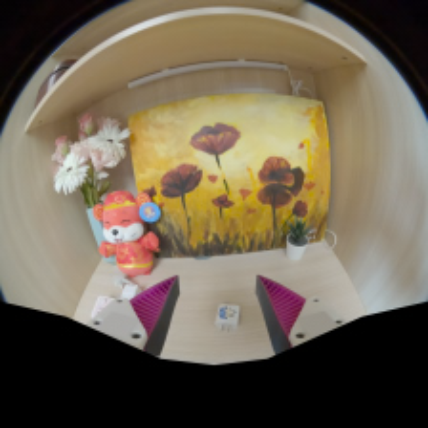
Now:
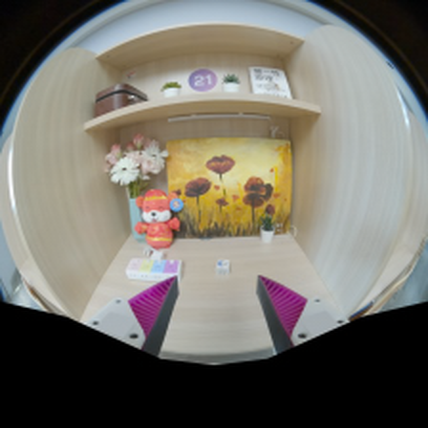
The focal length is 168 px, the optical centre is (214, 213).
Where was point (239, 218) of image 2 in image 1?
[253, 226]
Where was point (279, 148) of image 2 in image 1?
[309, 111]
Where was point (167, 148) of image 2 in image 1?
[129, 125]
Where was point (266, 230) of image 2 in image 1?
[295, 242]
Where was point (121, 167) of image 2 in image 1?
[66, 167]
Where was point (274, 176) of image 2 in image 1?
[305, 155]
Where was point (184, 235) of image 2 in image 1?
[170, 254]
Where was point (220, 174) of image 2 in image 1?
[217, 156]
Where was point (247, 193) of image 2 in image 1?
[264, 185]
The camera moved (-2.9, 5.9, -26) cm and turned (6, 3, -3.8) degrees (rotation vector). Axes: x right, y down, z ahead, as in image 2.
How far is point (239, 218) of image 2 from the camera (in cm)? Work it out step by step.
Same point in image 1: (253, 226)
Lens distortion: small
Without the rotation = (253, 226) rotated by (-6, -3, 3.8) degrees = (243, 246)
Shift in y = 246 − 218 = 28 px
Pixels from centre = 246 − 213 = 33 px
Depth = (focal length × move down − pixels from centre × move ahead) / shift = (168 × 5.9 − 33 × (-26)) / 28 = (991.2 − (-858)) / 28 = 1849.2 / 28 = 66.0 cm
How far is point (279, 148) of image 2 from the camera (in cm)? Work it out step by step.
Same point in image 1: (309, 111)
Lens distortion: too large to triangulate
Depth ≈ 59.0 cm
